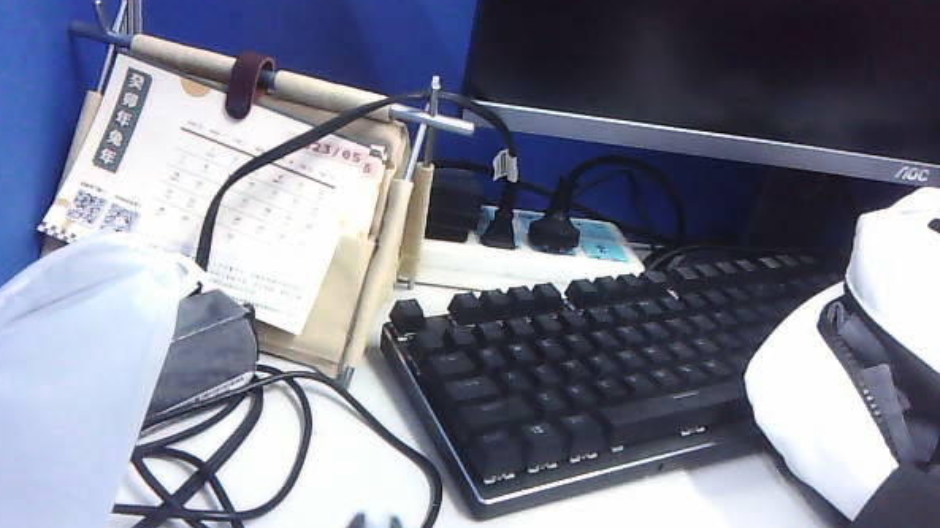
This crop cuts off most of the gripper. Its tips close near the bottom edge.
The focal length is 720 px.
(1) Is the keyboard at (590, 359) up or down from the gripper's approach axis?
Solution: down
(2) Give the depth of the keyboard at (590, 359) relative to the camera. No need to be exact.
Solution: about 40 cm
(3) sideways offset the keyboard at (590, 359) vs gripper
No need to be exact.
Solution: right: 9 cm
